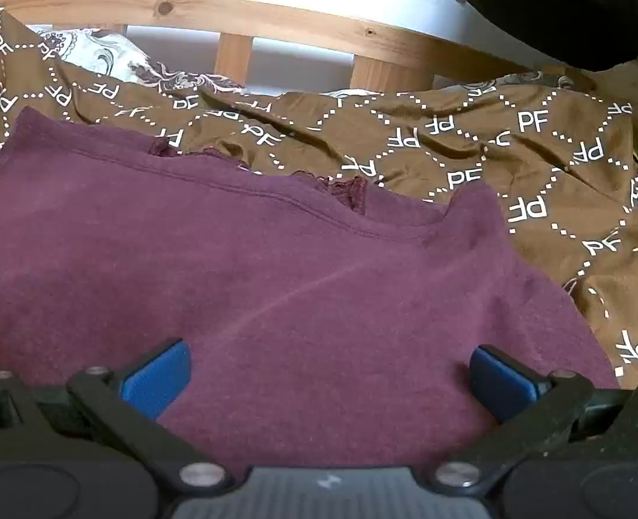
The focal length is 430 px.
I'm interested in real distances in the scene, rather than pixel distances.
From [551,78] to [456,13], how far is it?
22.5 centimetres

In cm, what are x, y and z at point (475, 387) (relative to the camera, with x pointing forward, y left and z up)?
(13.0, -5.0, -4.2)

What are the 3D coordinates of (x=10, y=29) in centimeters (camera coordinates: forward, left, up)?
(36.1, 36.6, 26.4)

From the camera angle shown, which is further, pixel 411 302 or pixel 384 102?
pixel 384 102

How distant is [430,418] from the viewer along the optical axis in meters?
0.126

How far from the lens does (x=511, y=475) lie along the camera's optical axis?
5.3 cm

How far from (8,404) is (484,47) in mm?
779

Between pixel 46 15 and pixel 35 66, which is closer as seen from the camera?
pixel 35 66

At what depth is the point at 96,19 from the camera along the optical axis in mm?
504

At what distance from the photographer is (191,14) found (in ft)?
1.716

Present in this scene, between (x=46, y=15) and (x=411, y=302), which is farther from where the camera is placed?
(x=46, y=15)

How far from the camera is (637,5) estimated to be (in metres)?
0.295

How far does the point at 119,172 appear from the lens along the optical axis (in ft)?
0.961

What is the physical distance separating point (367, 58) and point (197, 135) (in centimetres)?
31.7

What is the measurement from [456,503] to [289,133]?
39.2 cm

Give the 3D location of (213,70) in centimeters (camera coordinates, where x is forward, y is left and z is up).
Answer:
(56.7, 15.2, 26.7)

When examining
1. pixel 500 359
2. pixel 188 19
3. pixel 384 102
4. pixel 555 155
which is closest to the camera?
pixel 500 359

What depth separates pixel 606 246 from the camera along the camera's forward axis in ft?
0.908

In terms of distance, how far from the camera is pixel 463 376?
143mm

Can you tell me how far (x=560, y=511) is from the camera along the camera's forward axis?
0.044 meters

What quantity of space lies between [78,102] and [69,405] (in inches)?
17.35

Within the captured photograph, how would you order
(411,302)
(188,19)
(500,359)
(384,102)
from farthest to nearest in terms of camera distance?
(188,19)
(384,102)
(411,302)
(500,359)

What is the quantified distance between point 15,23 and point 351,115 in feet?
1.402
